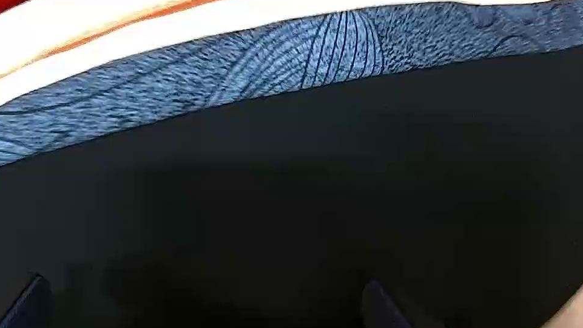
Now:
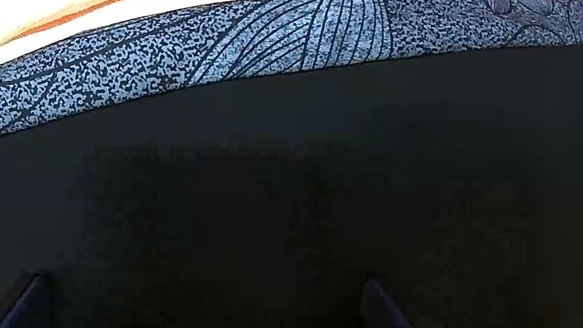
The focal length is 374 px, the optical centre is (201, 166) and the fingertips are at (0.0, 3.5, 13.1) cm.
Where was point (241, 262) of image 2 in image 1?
[246, 261]
